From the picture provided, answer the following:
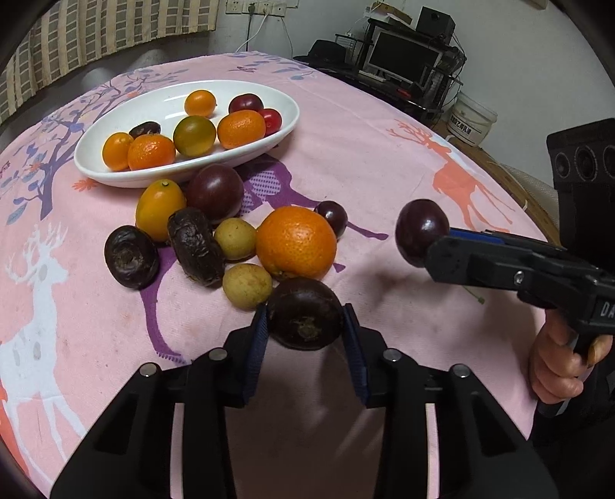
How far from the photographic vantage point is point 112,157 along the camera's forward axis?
0.457 feet

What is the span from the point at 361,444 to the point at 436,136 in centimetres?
44.7

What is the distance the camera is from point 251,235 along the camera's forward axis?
136mm

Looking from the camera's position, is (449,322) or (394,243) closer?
(449,322)

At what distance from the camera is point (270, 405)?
9.8 centimetres

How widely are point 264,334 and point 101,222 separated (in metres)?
0.158

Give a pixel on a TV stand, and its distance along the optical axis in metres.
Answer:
(415,99), 0.805 metres

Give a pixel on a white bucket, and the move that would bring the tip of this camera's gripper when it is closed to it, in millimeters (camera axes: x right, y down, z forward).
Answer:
[471,119], offset (880, -738, 733)

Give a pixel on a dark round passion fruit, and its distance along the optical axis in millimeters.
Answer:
(306, 319), 102 millimeters

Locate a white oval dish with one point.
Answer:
[115,173]

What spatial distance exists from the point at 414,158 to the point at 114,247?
0.323m

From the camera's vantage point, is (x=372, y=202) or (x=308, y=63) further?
(x=308, y=63)

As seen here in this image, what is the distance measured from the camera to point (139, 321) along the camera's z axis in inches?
4.30

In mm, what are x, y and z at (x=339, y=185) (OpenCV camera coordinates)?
(32, -60, 204)

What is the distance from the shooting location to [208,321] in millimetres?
120

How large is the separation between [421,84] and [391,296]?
124.4 cm

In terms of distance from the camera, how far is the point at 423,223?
0.085m

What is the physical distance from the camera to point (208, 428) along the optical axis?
0.145 feet

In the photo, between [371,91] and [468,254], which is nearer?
[468,254]

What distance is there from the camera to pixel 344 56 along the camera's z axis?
92.8cm

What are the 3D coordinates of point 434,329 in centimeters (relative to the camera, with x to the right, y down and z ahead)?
(8.7, 5.1, 13.6)

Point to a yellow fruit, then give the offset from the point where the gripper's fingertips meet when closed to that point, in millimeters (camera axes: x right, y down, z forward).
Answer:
(160, 207), offset (-84, -61, -12)
